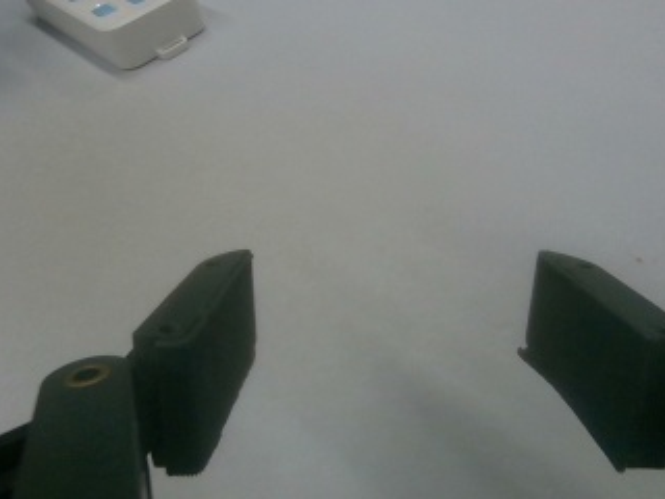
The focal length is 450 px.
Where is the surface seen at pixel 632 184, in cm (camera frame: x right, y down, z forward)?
(13.2, -2.9, 19.1)

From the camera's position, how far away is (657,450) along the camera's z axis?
0.070 metres

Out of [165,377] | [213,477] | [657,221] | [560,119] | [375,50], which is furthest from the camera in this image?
[375,50]

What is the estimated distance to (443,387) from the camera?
0.504 feet

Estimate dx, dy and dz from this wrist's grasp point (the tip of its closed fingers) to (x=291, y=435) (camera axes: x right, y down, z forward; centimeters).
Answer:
(-2.7, 5.6, 4.0)

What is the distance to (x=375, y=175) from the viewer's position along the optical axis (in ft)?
0.697

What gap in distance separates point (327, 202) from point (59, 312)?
0.123 metres

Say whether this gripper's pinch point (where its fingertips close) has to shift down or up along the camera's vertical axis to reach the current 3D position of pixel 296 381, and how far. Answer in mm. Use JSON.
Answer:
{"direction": "down", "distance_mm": 41}

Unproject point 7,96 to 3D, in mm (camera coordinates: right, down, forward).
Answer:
(-210, -99, 301)

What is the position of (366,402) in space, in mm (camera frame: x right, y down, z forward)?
(12, 52, 154)

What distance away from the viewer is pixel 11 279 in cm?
20.8

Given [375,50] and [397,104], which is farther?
[375,50]

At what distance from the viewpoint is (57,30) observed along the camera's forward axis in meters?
0.345

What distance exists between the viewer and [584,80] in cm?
23.3

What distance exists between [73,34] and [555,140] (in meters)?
0.328

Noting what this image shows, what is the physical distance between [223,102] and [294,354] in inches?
6.31

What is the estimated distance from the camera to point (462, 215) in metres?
0.193

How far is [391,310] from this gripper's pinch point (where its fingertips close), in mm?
63

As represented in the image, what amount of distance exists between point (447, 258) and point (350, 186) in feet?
0.192

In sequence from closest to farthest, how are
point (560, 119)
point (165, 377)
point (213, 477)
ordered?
point (165, 377), point (213, 477), point (560, 119)

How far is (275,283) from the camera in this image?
7.36 inches

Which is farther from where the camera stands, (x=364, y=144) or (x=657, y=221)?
(x=364, y=144)

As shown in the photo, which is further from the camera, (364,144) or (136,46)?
(136,46)

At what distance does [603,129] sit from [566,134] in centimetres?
1.8

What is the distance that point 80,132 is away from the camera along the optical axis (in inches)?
10.44

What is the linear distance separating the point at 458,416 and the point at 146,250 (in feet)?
0.488

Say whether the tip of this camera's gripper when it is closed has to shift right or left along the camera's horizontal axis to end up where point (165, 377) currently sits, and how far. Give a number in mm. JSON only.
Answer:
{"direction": "left", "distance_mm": 39}
